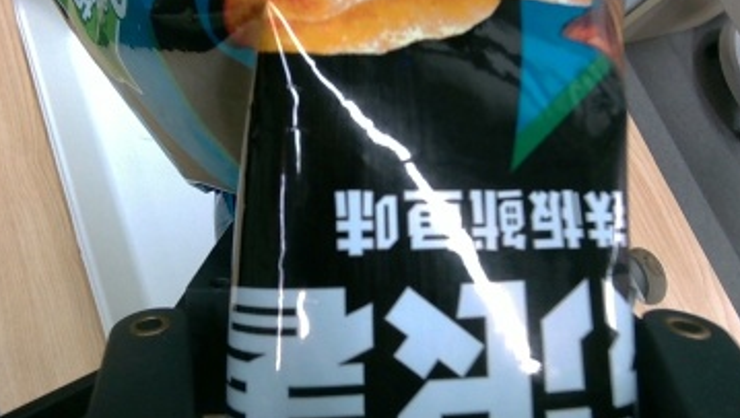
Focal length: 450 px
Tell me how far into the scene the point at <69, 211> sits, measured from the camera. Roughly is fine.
246 millimeters
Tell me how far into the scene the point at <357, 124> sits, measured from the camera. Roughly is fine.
60 millimeters
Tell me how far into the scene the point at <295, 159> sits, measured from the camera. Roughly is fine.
59 millimeters
